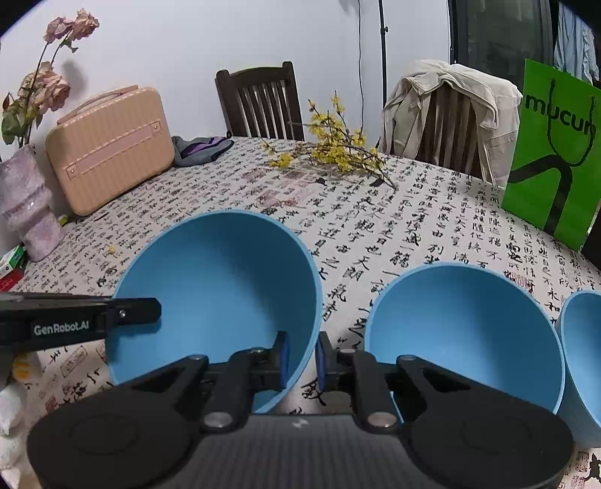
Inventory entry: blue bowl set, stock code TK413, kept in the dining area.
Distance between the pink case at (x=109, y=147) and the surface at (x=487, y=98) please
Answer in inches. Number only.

48.0

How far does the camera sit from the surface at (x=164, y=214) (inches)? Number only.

18.3

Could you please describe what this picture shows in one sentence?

A black gripper is in front of blue bowls on a table covered with a cloth printed with writing, with a pink case, yellow flowers, a green bag and chairs further back.

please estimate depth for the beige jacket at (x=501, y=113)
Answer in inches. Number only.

28.2

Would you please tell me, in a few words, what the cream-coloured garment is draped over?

The back of a chair

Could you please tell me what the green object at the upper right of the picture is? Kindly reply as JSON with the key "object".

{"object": "bag"}

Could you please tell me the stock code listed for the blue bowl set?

The stock code for the blue bowl set is TK413.

